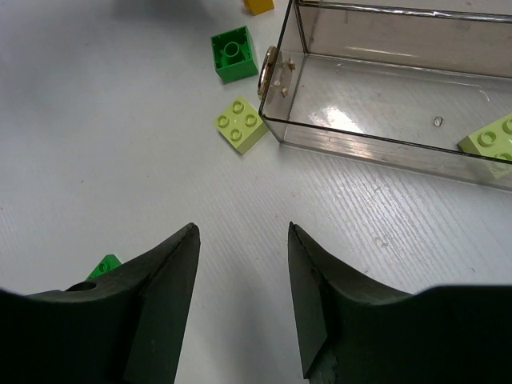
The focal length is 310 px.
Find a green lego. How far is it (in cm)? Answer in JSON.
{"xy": [232, 47], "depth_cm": 25.6}
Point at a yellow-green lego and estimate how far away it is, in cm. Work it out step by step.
Location: (238, 123)
Edge pixels: (225, 109), (257, 141)
Span in the image = √((257 - 225)² + (141 - 109)²) = 45 px
Physical span ≈ 3.6 cm
Distance from the camera = focal length · physical span / span in the image = 310 · 3.6 / 45 = 24.8 cm
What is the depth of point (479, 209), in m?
0.21
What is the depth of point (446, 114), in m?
0.23
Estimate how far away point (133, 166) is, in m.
0.29
